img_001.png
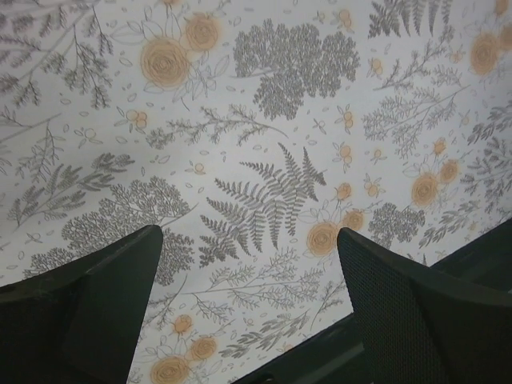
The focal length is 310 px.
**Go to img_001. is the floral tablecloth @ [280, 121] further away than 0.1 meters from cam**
Yes.

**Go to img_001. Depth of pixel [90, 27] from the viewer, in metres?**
It's about 0.238 meters away.

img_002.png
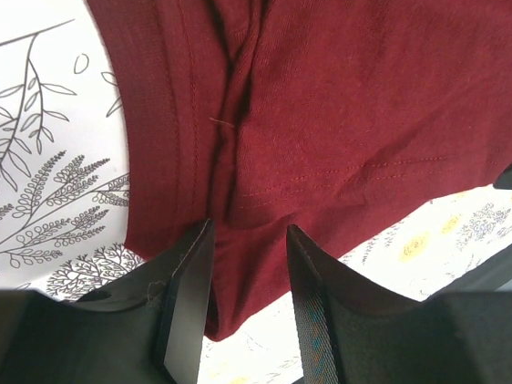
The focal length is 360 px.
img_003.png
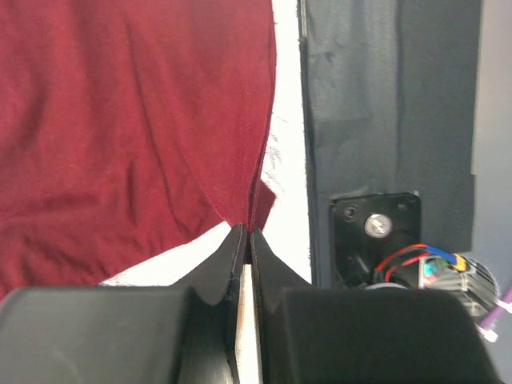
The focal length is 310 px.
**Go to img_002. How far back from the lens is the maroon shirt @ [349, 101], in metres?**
Its depth is about 0.146 meters.

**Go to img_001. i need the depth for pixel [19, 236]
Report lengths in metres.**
0.255 meters.

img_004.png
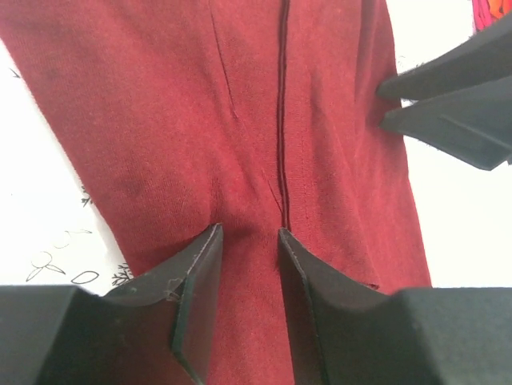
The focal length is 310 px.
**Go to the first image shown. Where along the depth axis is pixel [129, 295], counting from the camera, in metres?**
Pixel [129, 295] sits about 0.113 meters away.

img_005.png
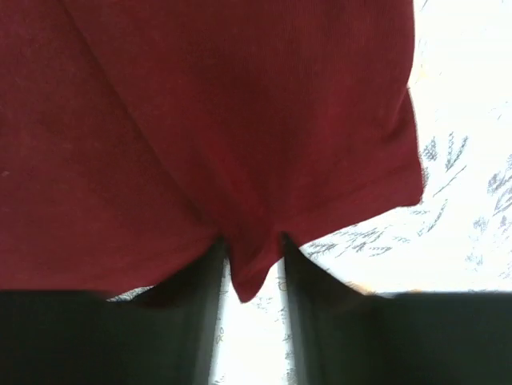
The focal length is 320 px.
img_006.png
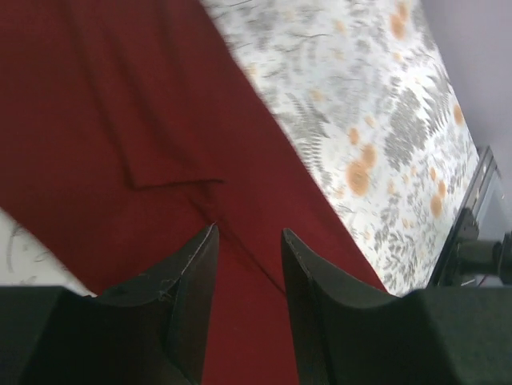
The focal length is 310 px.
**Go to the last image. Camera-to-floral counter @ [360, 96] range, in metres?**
0.421 meters from the camera.

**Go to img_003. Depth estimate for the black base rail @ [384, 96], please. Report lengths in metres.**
0.224 meters or so.

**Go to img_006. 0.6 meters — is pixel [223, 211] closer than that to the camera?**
Yes.

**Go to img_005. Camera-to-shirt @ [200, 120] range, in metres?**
Its depth is about 0.131 meters.

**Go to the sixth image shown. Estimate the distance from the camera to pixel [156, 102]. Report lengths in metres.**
Maybe 0.247 meters.

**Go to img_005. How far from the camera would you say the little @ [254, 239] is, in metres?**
0.169 meters from the camera.

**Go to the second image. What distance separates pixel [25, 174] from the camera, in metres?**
About 0.111 meters from the camera.

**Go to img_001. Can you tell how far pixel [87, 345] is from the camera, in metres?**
The camera is 0.084 meters from pixel [87, 345].

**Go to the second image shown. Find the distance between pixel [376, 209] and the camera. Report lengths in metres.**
It's about 0.184 meters away.

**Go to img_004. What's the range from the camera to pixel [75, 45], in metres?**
Estimated at 0.109 meters.

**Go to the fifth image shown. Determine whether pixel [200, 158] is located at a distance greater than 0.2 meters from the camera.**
No.

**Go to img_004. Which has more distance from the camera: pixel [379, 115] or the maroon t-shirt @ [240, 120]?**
Pixel [379, 115] lies farther out.

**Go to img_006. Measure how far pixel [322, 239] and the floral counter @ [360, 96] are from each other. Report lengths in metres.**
0.206 meters or so.

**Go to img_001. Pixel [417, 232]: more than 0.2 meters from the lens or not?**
Yes.

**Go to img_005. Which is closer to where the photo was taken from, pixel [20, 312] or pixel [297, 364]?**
It looks like pixel [20, 312] is nearer.

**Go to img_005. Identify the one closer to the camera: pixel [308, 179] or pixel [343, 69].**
Pixel [343, 69], by the look of it.

